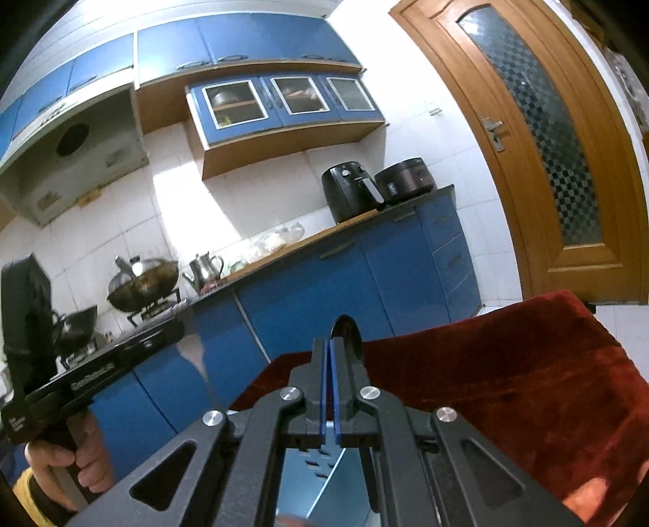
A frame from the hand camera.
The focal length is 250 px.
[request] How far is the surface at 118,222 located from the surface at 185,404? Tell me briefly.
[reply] roughly 913 mm
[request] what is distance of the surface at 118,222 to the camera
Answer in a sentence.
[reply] The surface at 118,222 sits about 855 mm away.
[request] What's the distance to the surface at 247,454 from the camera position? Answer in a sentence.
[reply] That's 51 mm.
